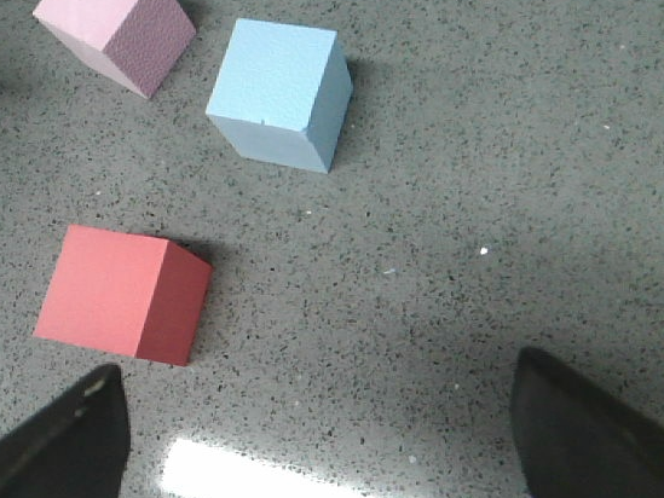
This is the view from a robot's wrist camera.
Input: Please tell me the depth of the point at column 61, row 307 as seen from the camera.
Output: 31 cm.
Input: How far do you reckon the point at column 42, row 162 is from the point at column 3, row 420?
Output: 17 cm.
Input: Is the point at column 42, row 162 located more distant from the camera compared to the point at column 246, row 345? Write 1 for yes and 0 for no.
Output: 1
